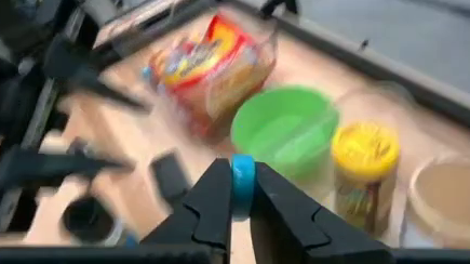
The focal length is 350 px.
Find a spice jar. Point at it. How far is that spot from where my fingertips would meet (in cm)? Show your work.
Where the fingertips would meet: at (243, 176), depth ≈ 10.9 cm
Spice jar: at (365, 146), depth ≈ 26.6 cm
Ahead = object depth - fingertip depth = 26.6 - 10.9 = 15.7 cm
Right of the fingertips ≈ 10.8 cm
Down from the fingertips ≈ 0.4 cm
Total distance = √(ahead² + right² + down²) = √(15.7² + 10.8² + 0.4²) = 19.1 cm
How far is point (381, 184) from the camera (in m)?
0.27
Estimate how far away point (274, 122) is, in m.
0.46
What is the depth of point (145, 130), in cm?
53.0
